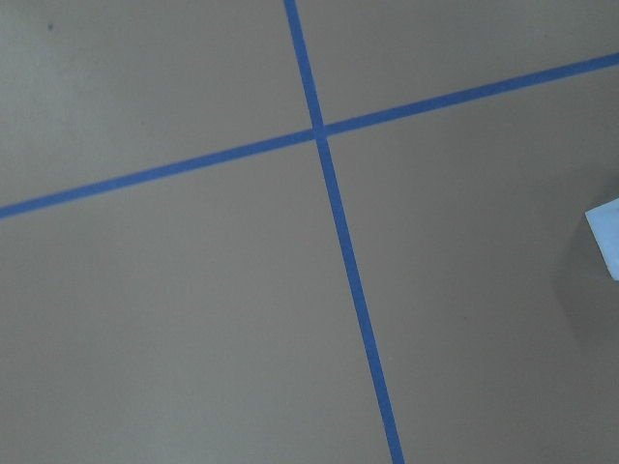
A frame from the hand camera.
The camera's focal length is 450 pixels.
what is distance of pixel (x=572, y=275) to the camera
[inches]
15.0 inches

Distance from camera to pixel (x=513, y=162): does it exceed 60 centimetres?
no

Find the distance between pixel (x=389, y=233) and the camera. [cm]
39.1 centimetres

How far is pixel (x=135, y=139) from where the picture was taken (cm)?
40.4 centimetres

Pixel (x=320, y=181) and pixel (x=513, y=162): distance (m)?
0.166 metres

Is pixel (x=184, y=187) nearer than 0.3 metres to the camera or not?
no

